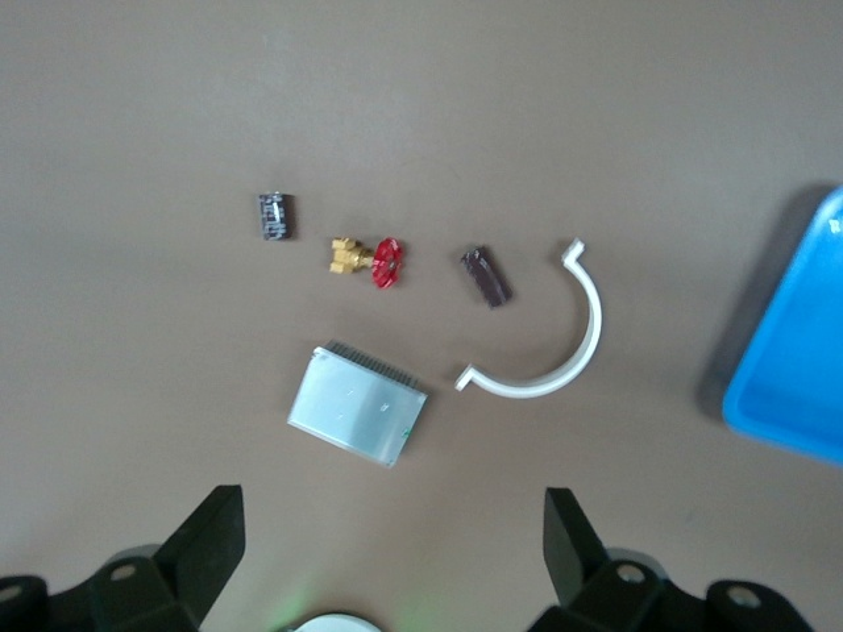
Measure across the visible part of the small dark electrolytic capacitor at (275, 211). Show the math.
Physical size ≈ 4.8 cm
Opposite edges: (275, 192), (275, 240)
Size in the image = 240 - 192 = 48 px
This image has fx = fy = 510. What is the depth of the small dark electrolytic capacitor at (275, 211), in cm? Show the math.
Depth = focal length * physical size / size in the image = 510 * 4.8 / 48 = 51.0 cm
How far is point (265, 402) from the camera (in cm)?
61.1
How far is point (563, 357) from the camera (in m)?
0.56
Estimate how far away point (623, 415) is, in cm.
56.8
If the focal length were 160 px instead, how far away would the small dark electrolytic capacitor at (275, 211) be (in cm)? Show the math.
Depth = focal length * physical size / size in the image = 160 * 4.8 / 48 = 16.0 cm
